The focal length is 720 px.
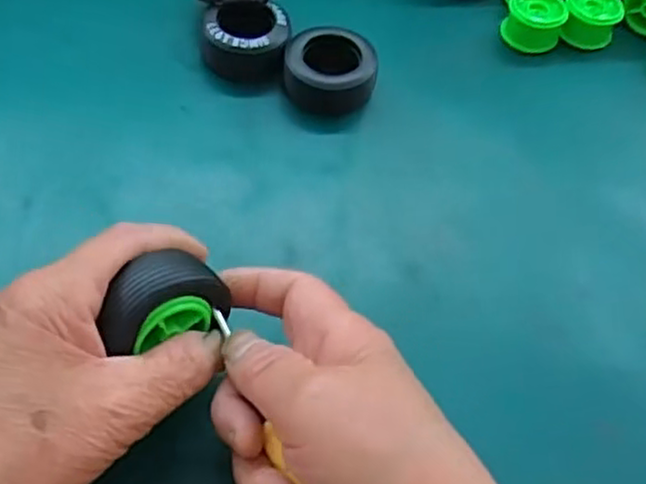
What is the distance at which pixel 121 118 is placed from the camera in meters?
0.368

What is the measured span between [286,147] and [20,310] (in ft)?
0.596

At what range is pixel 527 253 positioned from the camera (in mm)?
349

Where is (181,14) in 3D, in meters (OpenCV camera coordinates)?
(-0.083, -0.133, 0.422)

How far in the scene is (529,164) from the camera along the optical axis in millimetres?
384

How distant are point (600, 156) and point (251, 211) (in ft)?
0.631

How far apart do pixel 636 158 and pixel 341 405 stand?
265 mm

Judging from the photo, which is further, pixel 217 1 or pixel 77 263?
pixel 217 1

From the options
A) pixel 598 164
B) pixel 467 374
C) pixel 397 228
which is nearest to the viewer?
pixel 467 374

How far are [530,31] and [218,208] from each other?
221mm

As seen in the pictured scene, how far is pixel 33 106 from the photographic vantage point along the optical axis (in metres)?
0.369

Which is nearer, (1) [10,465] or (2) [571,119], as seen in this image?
(1) [10,465]

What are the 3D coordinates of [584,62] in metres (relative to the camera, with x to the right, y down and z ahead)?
(0.155, -0.107, 0.438)

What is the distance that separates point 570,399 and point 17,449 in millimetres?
218

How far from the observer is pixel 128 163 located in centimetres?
35.1

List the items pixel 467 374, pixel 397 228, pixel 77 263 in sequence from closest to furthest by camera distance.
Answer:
pixel 77 263 < pixel 467 374 < pixel 397 228

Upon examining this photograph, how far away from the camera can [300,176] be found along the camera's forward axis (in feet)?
1.186

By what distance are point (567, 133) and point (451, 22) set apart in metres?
0.103

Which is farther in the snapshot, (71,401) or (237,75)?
(237,75)

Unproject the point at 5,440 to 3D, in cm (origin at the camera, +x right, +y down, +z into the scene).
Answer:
(-9.2, 5.7, 20.5)

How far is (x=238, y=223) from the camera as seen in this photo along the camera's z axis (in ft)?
1.112

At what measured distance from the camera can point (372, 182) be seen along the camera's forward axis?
0.364 metres

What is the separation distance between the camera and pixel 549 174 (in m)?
0.382
